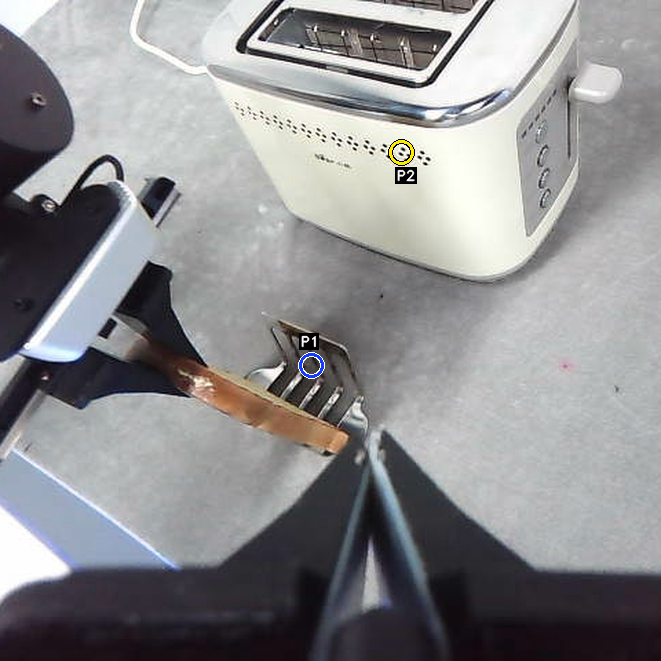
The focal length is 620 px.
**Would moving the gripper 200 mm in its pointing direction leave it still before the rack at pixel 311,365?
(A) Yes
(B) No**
(A)

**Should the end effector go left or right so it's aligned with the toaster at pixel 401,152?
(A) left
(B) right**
(B)

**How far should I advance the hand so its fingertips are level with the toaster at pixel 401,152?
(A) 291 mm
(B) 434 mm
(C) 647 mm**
(A)

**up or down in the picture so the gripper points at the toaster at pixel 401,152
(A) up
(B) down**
(A)

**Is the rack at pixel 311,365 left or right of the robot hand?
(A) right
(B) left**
(B)

